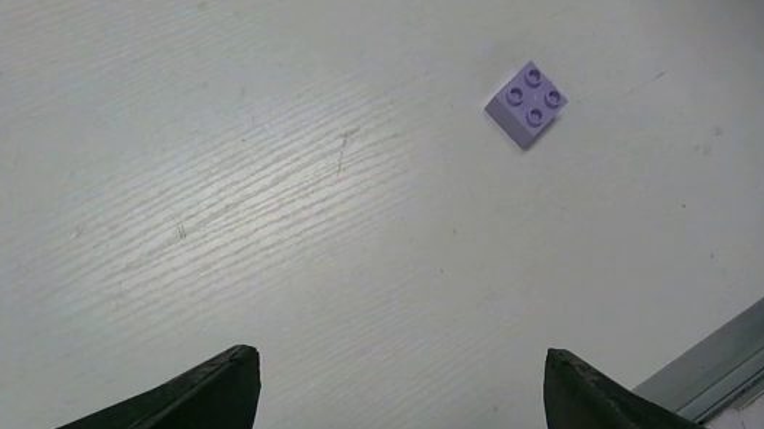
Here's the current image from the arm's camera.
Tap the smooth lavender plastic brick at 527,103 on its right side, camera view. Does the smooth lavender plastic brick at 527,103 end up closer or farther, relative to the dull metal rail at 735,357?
farther

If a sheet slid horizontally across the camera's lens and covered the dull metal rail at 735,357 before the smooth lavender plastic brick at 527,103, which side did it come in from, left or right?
right

